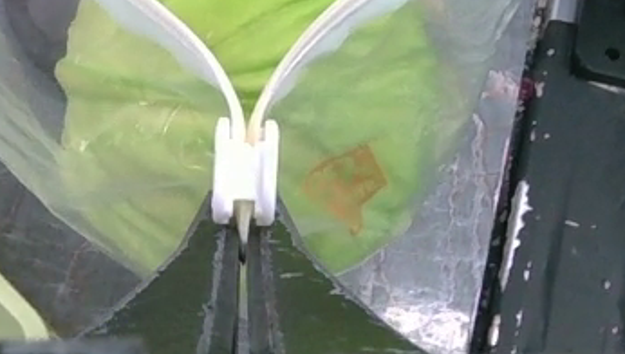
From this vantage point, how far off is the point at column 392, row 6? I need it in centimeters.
11.8 centimeters.
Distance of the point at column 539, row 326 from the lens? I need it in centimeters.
30.5 centimeters.
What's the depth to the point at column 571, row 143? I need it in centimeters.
32.8 centimeters.
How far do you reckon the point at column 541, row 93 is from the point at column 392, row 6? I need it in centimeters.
23.4 centimeters.
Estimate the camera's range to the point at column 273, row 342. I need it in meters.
0.078 meters.
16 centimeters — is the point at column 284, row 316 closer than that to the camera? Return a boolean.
True
